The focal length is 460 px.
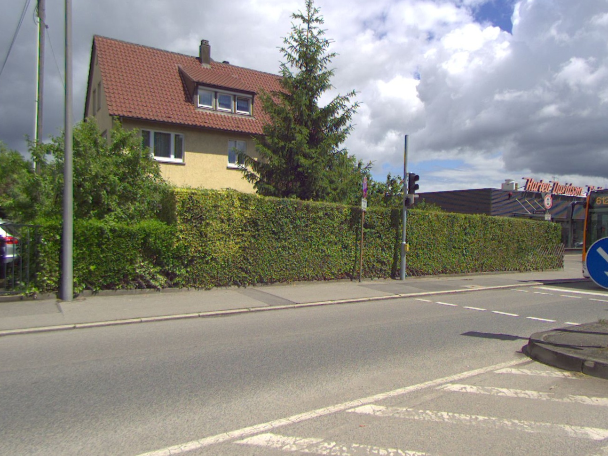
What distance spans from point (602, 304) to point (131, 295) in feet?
32.2

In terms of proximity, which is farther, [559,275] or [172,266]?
[559,275]

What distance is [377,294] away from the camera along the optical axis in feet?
35.4

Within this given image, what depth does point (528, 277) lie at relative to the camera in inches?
584

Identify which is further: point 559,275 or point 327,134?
point 559,275

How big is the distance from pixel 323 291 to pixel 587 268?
19.7ft

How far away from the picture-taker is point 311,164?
15.1m

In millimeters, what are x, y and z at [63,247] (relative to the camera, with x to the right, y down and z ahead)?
(-4593, 358, 8876)

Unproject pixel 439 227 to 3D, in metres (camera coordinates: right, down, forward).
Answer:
(4.49, -0.01, 15.32)

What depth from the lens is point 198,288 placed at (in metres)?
10.5

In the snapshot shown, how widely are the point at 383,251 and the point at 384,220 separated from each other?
90 centimetres

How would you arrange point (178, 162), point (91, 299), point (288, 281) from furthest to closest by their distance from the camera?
point (178, 162), point (288, 281), point (91, 299)

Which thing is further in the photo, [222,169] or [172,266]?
[222,169]

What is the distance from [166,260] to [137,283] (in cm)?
77

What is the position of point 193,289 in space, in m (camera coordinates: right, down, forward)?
(-2.48, 1.33, 10.39)

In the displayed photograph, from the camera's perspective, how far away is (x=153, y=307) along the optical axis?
27.4 ft

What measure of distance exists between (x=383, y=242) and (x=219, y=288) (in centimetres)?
551

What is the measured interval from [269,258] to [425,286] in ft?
13.6

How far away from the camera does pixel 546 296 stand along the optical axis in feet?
35.5

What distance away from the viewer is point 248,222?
11.2m

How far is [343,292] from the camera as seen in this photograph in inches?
416

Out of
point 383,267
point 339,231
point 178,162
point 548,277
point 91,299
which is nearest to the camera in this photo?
point 91,299

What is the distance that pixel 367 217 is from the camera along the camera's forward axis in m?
13.5
